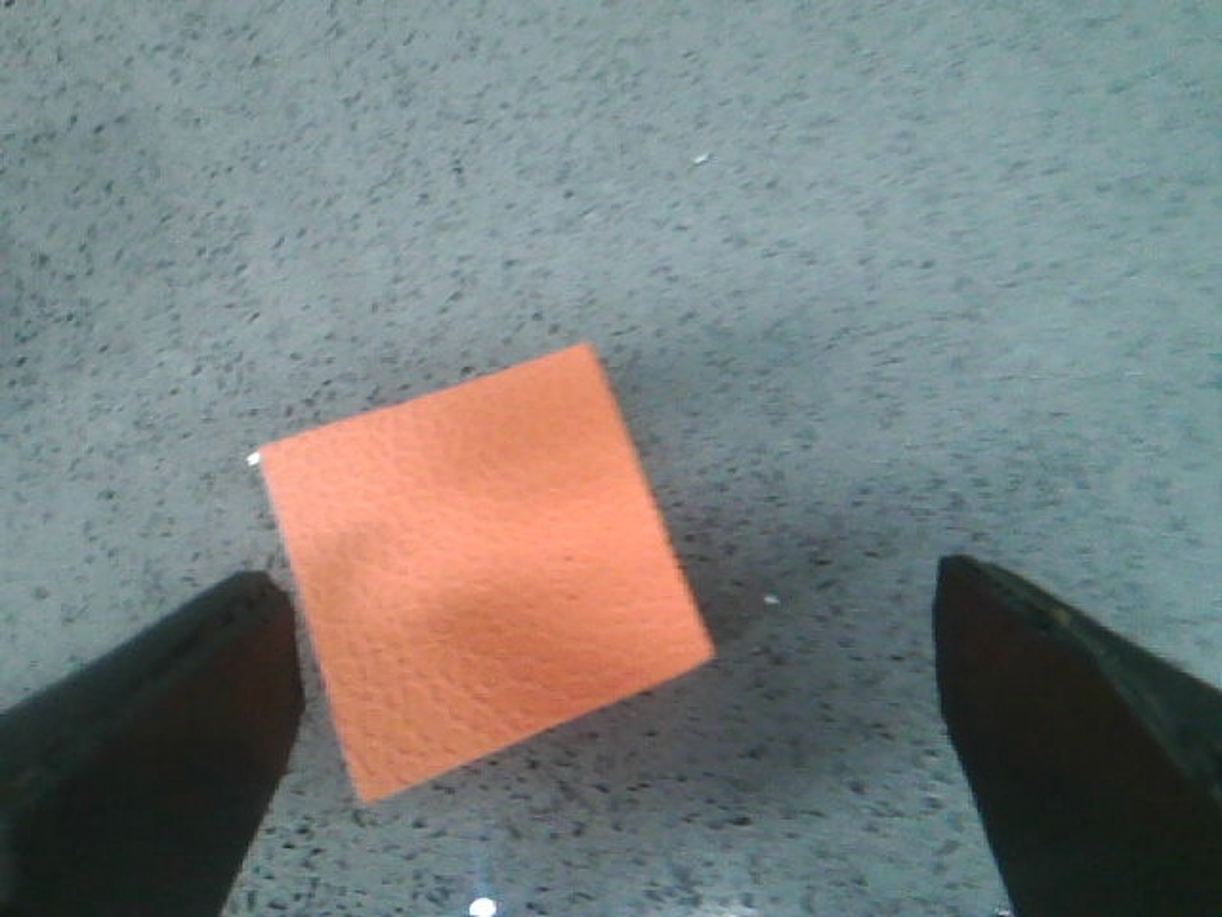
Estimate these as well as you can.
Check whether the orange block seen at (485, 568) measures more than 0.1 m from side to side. no
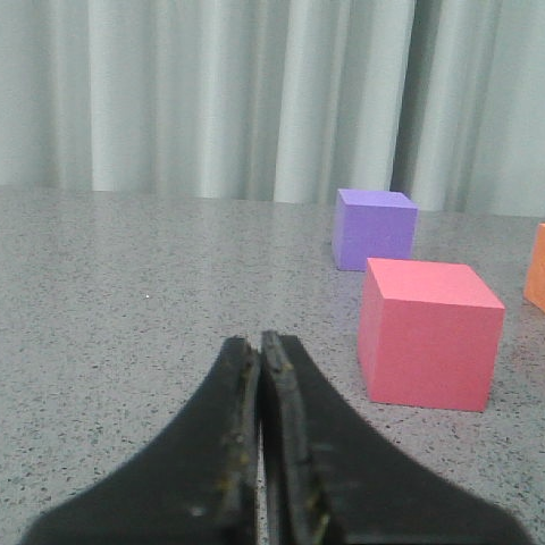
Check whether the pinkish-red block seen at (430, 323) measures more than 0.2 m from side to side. no
